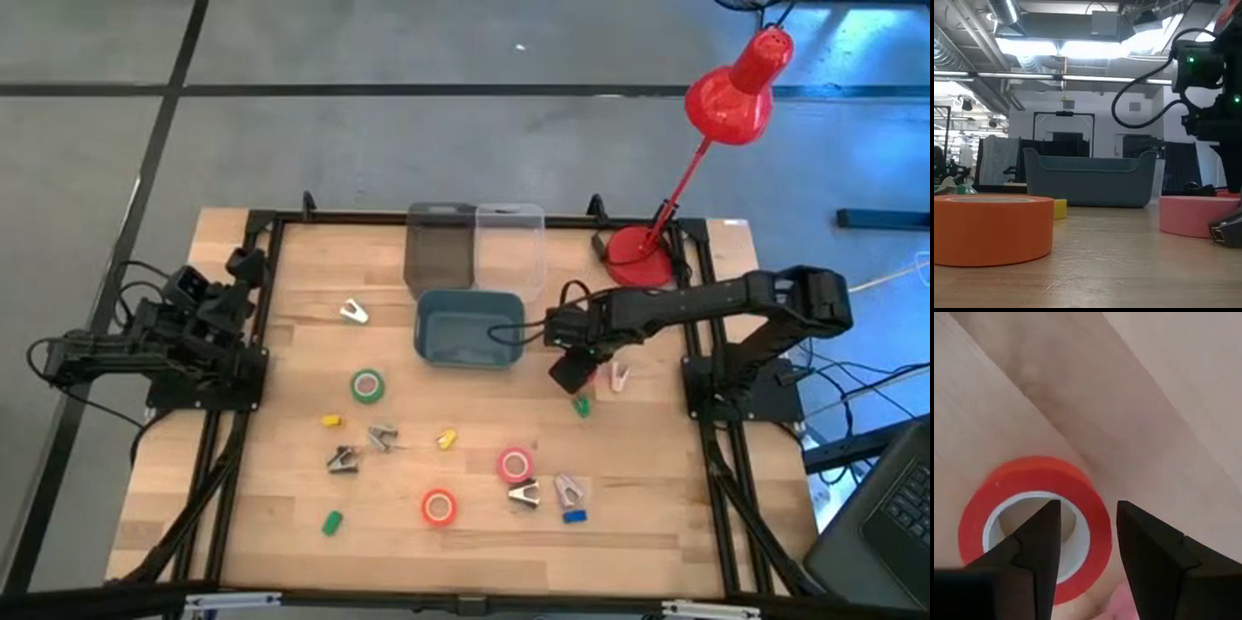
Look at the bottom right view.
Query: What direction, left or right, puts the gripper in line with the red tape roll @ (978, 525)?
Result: Should be left.
